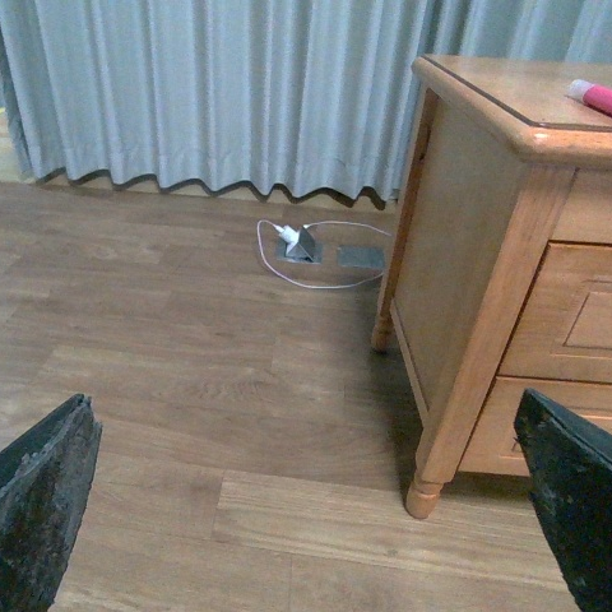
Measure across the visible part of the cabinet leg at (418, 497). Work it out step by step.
Physical size ≈ 3.7 cm
Edge pixels: (407, 494), (436, 503)
Size in the image = √((436 − 407)² + (503 − 494)²) = 30 px
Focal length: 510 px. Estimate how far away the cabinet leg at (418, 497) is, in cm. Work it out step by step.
Distance = focal length × physical size / size in the image = 510 × 3.7 / 30 = 62.9 cm
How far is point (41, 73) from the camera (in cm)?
145.5
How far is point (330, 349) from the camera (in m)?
0.989
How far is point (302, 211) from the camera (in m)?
1.549
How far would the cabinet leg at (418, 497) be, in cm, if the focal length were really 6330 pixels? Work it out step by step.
Distance = focal length × physical size / size in the image = 6330 × 3.7 / 30 = 780.7 cm
